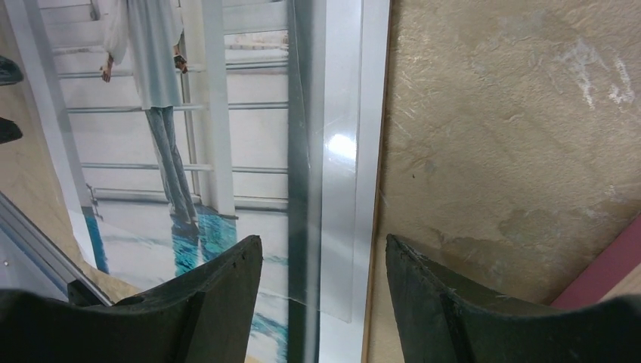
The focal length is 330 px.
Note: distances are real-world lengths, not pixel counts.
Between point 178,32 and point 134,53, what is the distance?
0.139 ft

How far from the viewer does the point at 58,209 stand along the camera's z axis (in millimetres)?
326

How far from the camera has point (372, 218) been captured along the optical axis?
0.490 ft

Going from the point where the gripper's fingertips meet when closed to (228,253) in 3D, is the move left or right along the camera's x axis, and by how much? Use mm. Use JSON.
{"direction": "left", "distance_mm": 32}

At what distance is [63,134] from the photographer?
10.50 inches

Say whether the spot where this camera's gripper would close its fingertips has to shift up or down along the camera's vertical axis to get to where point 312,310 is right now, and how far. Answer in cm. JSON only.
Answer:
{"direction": "down", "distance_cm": 4.5}

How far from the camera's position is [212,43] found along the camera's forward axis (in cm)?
16.2

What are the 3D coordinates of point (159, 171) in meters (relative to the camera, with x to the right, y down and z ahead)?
(-0.111, -0.010, 0.217)

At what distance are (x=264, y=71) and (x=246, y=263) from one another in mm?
88

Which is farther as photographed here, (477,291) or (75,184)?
(75,184)

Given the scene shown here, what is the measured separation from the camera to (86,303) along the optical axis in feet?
1.20

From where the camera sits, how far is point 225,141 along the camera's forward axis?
178 mm

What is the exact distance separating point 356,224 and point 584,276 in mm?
88

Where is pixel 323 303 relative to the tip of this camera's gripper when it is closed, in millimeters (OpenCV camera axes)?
(0, 39, 32)

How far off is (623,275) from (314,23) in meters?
0.14

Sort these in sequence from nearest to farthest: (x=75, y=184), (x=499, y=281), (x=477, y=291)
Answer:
(x=477, y=291), (x=499, y=281), (x=75, y=184)

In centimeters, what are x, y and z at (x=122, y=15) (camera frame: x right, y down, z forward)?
(-11.8, -9.8, 18.7)

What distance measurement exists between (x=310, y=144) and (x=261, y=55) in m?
0.05

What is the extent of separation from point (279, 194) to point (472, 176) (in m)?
0.09

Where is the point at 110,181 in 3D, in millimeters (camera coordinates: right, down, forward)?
(-168, -3, 252)

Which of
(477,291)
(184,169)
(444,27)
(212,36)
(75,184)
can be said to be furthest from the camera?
(75,184)

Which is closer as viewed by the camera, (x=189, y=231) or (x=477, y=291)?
(x=477, y=291)

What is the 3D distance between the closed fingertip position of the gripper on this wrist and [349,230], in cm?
1.6

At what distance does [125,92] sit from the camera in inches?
8.20

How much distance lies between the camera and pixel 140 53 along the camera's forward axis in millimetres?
190

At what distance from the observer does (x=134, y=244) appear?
0.873 feet

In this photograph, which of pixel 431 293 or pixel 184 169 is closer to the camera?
pixel 431 293
